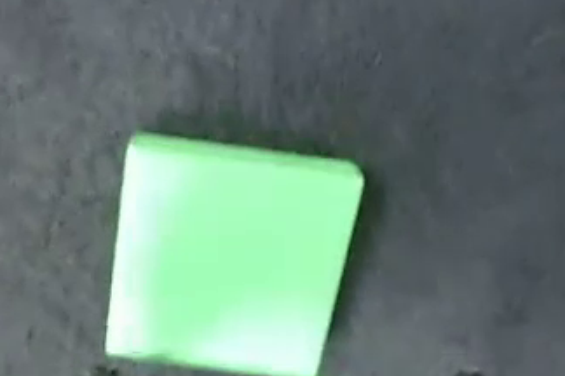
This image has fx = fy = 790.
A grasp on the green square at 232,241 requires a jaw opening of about 3 cm.
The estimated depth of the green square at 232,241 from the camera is 12 cm.
